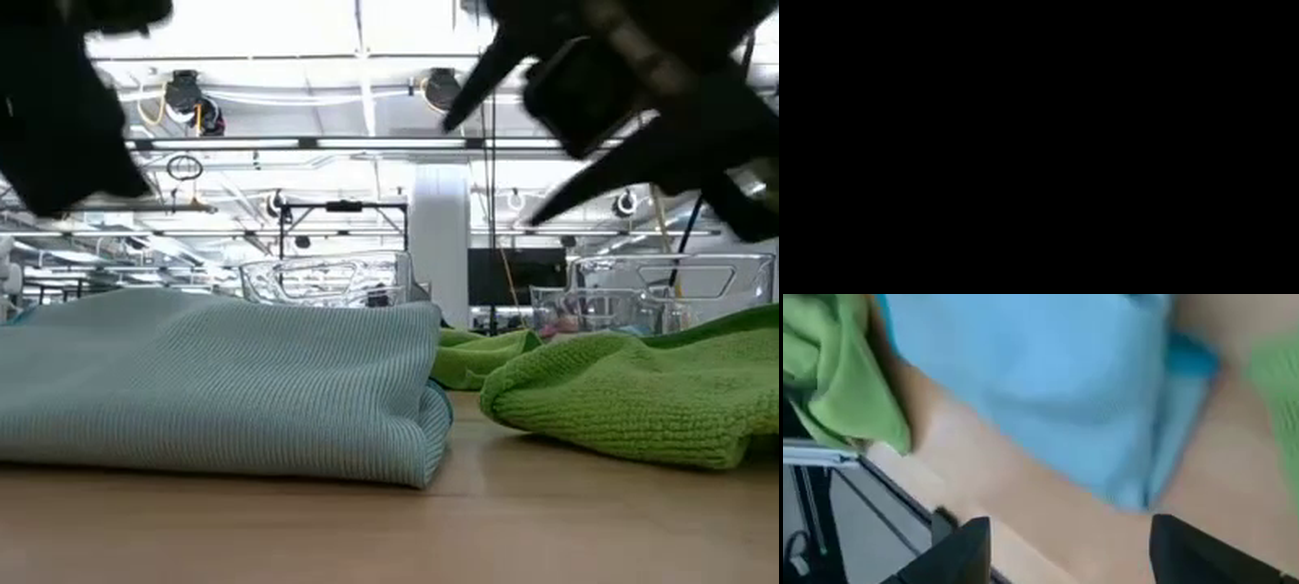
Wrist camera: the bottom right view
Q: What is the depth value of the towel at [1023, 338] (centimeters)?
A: Around 17.2 cm.
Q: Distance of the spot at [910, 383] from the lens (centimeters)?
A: Around 32.5 cm.
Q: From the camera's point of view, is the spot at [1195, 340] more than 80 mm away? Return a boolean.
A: True
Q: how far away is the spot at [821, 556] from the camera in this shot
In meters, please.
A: Around 0.606 m.
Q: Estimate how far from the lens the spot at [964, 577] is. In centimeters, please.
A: Around 7.7 cm.
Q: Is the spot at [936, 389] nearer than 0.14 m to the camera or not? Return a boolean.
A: False
